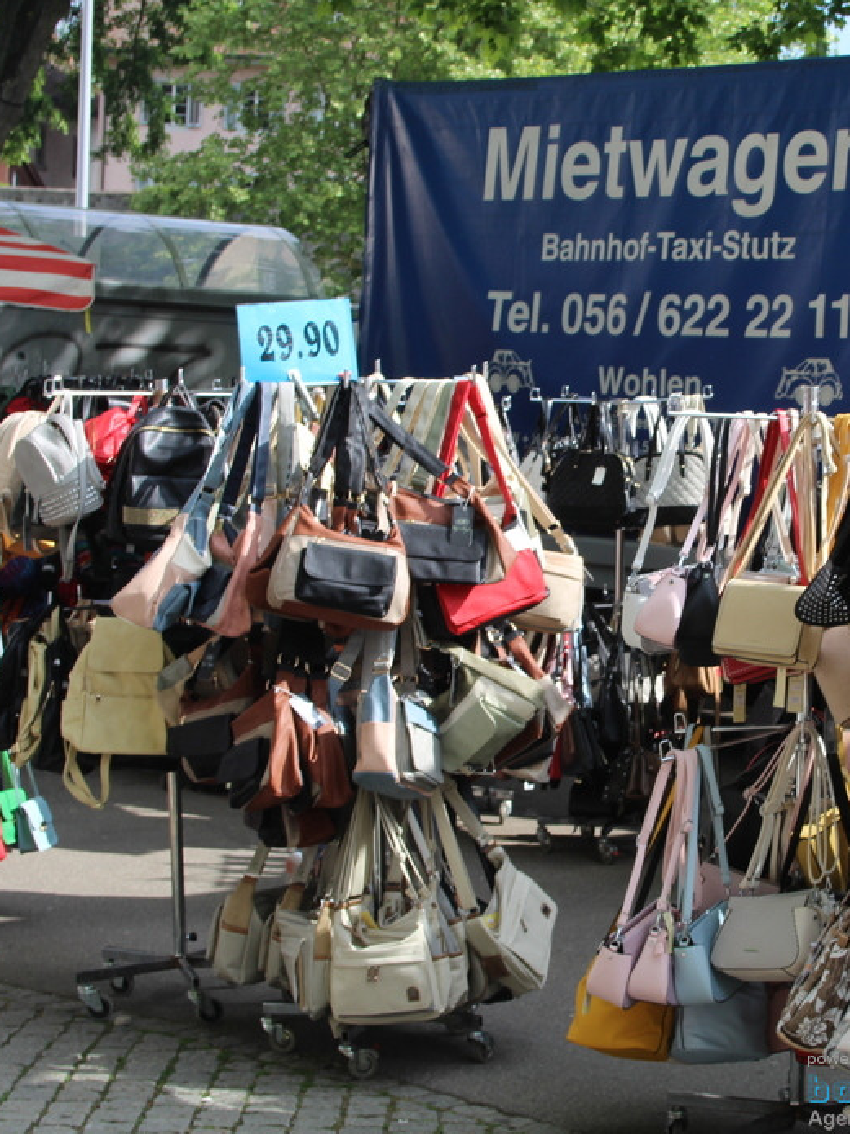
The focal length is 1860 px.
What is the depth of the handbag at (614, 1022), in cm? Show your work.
Opposite edges: (574, 1005), (673, 1038)
True size ≈ 27.7 cm
Size in the image = √((673 − 574)² + (1038 − 1005)²) = 104 px
Distance from the camera = focal length × true size ÷ size in the image = 1860 × 27.7 ÷ 104 = 495.4 cm
